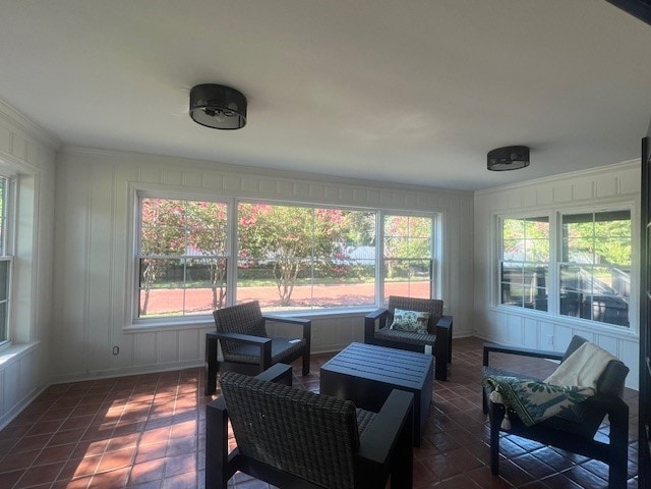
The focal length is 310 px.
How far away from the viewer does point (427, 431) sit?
240 centimetres

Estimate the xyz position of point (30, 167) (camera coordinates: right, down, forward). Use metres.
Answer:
(-2.51, -0.65, 2.64)

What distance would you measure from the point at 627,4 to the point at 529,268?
14.2 feet

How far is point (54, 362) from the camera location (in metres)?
3.10

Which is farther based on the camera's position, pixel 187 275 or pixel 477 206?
pixel 477 206

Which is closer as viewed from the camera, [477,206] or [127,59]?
[127,59]

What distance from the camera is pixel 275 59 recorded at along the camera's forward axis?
162cm

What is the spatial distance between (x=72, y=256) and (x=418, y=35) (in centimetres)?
362

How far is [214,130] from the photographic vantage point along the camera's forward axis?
8.70 ft

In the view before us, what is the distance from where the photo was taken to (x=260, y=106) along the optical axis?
7.09 feet

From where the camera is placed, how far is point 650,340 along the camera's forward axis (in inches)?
61.7

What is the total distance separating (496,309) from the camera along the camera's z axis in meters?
4.77

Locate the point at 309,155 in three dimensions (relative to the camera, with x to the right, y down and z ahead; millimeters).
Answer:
(-169, -952, 3324)

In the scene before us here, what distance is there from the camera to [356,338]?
441 centimetres

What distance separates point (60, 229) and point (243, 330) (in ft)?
6.83

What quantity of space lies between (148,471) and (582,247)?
15.9 feet

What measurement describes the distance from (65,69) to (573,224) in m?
5.15

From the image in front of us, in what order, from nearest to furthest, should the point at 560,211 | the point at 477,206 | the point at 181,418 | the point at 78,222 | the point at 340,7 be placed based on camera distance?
the point at 340,7
the point at 181,418
the point at 78,222
the point at 560,211
the point at 477,206

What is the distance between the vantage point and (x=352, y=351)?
9.71ft

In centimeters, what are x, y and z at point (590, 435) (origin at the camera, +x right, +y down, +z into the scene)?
(157, 113, 184)

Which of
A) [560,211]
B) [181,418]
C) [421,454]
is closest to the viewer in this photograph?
[421,454]

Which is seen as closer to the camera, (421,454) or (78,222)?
(421,454)

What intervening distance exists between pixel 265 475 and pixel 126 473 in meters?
1.04
